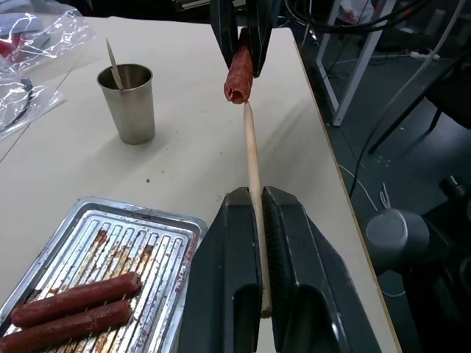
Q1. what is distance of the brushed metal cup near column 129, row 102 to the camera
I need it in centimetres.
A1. Close to 33.9cm.

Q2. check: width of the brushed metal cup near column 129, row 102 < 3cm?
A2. no

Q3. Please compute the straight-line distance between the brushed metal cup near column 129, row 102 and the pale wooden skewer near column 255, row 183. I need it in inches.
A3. It comes to 11.3in.

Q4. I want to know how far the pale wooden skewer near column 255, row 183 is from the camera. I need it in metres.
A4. It's 0.100m away.

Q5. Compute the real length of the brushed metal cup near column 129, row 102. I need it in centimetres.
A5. 9.9cm, roughly.

